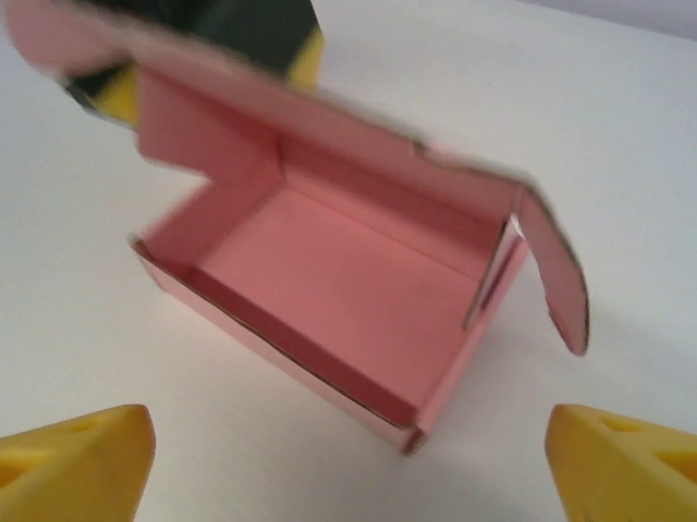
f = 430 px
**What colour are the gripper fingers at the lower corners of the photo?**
Yellow-orange

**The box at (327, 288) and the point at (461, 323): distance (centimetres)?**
7.1 centimetres

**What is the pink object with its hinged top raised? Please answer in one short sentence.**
It is an open, empty box with a lid.

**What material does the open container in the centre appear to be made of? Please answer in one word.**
Cardboard

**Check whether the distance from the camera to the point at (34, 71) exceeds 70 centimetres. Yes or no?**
no

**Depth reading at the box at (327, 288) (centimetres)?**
22.7 centimetres

